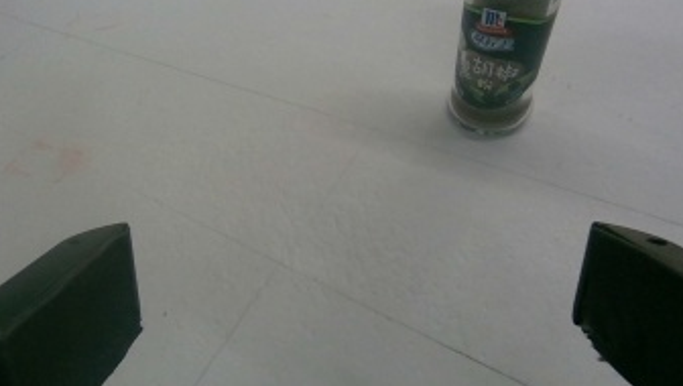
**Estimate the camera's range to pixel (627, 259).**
8.0 cm.

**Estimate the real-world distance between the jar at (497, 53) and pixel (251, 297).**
15.0 cm.

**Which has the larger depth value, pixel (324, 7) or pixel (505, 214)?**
Pixel (324, 7).

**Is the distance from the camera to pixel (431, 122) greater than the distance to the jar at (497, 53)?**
Yes.

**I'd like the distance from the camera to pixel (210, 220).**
22.0 cm.

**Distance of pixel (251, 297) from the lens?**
19.3 cm.

